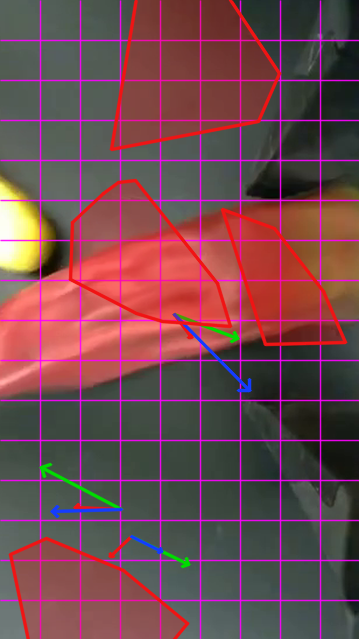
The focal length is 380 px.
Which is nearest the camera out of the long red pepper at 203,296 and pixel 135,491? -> The long red pepper at 203,296
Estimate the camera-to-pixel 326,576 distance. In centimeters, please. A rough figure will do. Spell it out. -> Twelve centimetres
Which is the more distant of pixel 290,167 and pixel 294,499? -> Pixel 294,499
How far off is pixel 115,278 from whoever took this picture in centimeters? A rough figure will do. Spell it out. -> Ten centimetres
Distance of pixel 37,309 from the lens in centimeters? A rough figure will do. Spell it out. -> Ten centimetres
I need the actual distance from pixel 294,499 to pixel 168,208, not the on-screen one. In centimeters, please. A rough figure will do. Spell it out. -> Eleven centimetres
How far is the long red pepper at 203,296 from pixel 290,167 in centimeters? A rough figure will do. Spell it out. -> Four centimetres
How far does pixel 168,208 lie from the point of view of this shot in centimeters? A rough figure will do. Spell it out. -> Thirteen centimetres
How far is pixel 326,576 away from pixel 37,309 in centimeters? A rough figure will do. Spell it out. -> Twelve centimetres
